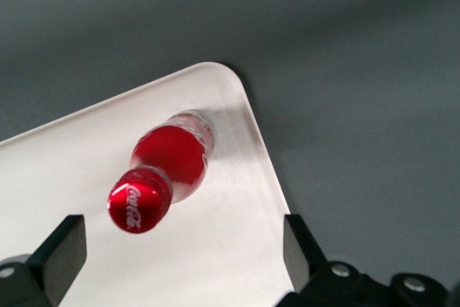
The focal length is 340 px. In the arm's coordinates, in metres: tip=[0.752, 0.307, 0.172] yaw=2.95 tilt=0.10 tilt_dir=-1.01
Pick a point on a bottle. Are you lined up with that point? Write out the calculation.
Bottle: pixel (170, 157)
Where the gripper would land: (193, 185)
Offset right in the picture ≈ -0.013 m
Offset up in the picture ≈ 0.020 m
Picture right, in the arm's axes = (cos(yaw), sin(yaw)) = (cos(2.95), sin(2.95)) = (-0.982, 0.190)
Picture up, in the arm's axes = (-sin(yaw), cos(yaw)) = (-0.190, -0.982)
Move = offset right × picture right + offset up × picture up = -0.013 × (-0.982, 0.190) + 0.020 × (-0.190, -0.982) = (0.009, -0.022) m
Goal = tip + move = (0.752, 0.307) + (0.009, -0.022) = (0.761, 0.285) m
Length of the move = √(0.009² + (-0.022)²) = 0.024 m
Lined up (within 0.02 m)? 0.024 ≥ 0.02, so no
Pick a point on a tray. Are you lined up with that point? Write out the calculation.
Tray: pixel (23, 193)
Where the gripper would land: (193, 185)
Offset right in the picture ≈ -0.190 m
Offset up in the picture ≈ -0.043 m
Picture right, in the arm's axes = (cos(yaw), sin(yaw)) = (cos(2.95), sin(2.95)) = (-0.982, 0.190)
Picture up, in the arm's axes = (-sin(yaw), cos(yaw)) = (-0.190, -0.982)
Move = offset right × picture right + offset up × picture up = -0.190 × (-0.982, 0.190) + (-0.043) × (-0.190, -0.982) = (0.195, 0.006) m
Goal = tip + move = (0.752, 0.307) + (0.195, 0.006) = (0.947, 0.313) m
Length of the move = √(0.195² + 0.006²) = 0.195 m
Lined up (within 0.02 m)? 0.195 ≥ 0.02, so no
